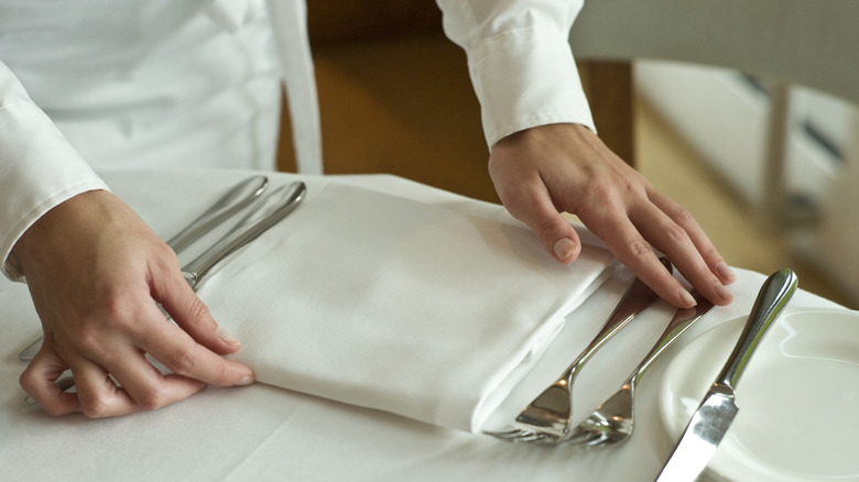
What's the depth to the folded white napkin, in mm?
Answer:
731
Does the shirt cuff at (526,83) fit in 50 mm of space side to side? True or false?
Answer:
False.
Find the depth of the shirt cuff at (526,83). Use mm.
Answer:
882
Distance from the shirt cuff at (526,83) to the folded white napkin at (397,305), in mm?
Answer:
228
